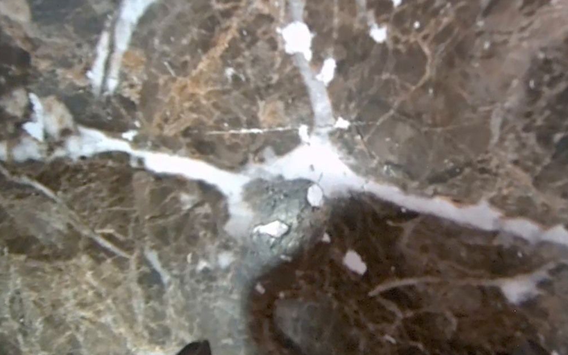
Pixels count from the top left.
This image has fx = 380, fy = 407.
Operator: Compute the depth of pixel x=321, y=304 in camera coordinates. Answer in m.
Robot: ~0.107 metres
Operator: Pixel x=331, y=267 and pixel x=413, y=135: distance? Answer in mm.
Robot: ~40 millimetres
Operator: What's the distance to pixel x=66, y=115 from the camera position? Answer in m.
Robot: ~0.128 metres
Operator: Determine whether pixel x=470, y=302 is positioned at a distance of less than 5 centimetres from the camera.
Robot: no
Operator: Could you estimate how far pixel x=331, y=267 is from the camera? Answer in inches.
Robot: ~4.1 inches
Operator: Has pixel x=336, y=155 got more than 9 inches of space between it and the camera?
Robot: no
